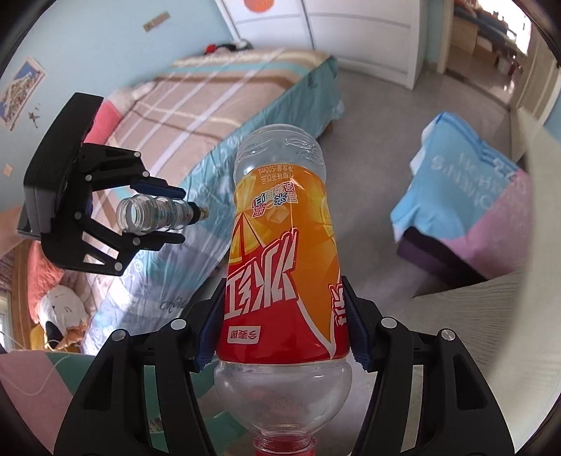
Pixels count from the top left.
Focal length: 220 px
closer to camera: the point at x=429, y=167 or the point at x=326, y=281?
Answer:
the point at x=326, y=281
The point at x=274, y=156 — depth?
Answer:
0.118 metres
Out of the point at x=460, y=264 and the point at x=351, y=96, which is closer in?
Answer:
the point at x=460, y=264
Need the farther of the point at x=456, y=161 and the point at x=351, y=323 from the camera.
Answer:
the point at x=456, y=161
